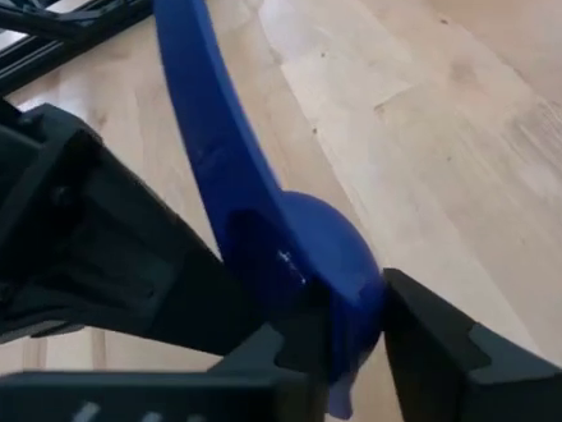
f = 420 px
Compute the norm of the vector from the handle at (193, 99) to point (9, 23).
20.0 in
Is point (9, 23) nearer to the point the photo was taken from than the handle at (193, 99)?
Nope
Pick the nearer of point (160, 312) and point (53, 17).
Point (160, 312)
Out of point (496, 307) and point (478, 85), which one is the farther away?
Point (478, 85)
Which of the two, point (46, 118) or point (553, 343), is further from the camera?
Point (553, 343)
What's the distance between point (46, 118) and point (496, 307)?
8.1 in
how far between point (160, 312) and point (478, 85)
10.1 in
